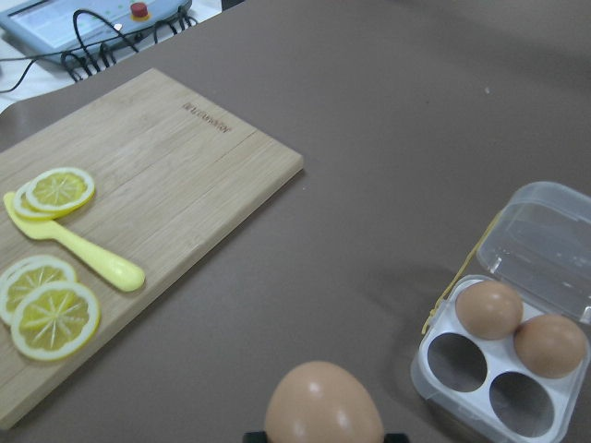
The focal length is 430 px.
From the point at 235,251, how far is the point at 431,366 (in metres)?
0.190

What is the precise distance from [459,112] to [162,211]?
367mm

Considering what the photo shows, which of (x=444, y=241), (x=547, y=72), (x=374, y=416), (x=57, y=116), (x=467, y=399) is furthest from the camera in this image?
(x=547, y=72)

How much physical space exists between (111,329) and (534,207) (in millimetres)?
312

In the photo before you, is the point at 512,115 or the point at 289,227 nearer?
the point at 289,227

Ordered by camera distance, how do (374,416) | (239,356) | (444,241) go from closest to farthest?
(374,416)
(239,356)
(444,241)

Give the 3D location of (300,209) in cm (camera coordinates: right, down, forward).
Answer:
(0.5, -1.5, 42.3)

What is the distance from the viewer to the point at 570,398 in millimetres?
285

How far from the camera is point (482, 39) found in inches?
24.76

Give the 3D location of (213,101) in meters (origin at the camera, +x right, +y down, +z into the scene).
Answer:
(-0.100, -0.149, 0.523)

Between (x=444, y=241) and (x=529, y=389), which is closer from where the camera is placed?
(x=529, y=389)

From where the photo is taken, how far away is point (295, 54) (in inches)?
23.23

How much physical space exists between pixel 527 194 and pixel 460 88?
33.0cm

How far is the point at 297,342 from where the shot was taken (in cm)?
33.9

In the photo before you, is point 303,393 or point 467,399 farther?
point 467,399

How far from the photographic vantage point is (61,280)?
1.108 feet

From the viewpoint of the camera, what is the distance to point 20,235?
1.222 ft

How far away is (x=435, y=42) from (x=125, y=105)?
1.427ft

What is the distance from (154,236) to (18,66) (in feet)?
1.742

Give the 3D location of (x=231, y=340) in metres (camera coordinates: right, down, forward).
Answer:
(-0.051, 0.092, 0.339)

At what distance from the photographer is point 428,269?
38.3 centimetres

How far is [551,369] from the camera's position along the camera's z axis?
288mm

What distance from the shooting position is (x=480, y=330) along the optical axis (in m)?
0.308
